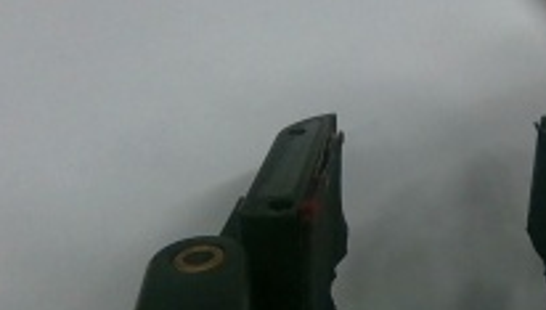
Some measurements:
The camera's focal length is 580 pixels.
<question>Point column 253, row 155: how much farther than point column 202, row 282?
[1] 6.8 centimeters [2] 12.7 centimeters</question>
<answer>[1] 6.8 centimeters</answer>
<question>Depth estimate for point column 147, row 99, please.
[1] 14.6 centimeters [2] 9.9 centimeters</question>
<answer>[1] 14.6 centimeters</answer>
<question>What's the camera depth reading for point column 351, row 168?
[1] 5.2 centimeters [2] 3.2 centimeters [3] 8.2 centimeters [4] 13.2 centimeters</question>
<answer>[4] 13.2 centimeters</answer>
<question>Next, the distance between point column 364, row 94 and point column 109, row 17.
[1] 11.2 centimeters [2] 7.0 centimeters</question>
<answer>[2] 7.0 centimeters</answer>
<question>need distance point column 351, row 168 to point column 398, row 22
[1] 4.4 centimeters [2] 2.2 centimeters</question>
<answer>[1] 4.4 centimeters</answer>
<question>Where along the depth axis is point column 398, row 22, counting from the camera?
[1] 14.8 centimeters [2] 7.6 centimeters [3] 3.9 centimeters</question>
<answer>[1] 14.8 centimeters</answer>
